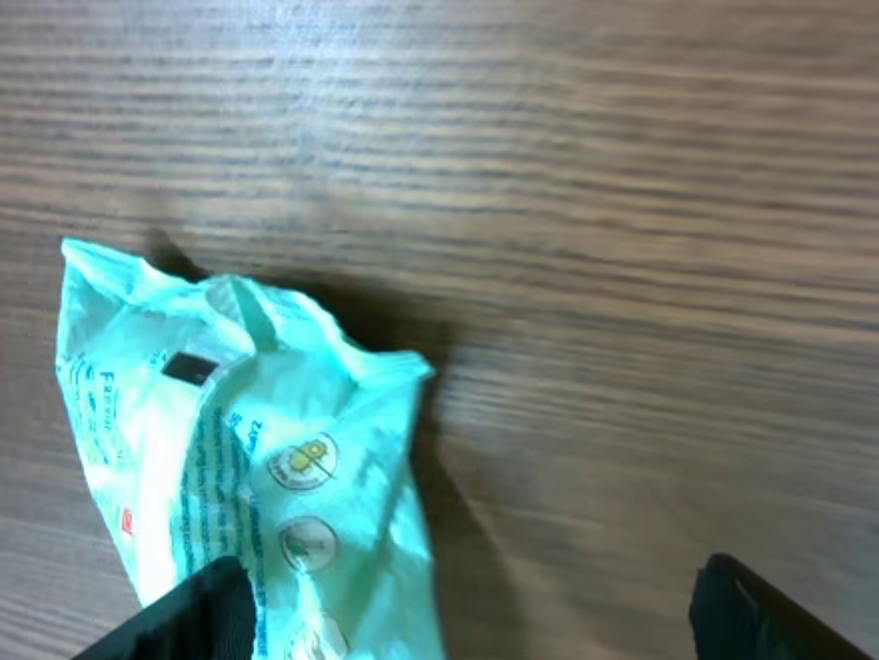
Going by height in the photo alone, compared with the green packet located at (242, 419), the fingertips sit lower.
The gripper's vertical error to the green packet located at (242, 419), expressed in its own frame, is 1.7 centimeters up.
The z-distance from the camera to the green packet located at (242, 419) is 10.7 centimeters.
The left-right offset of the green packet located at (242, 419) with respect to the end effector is 3.8 centimeters left.
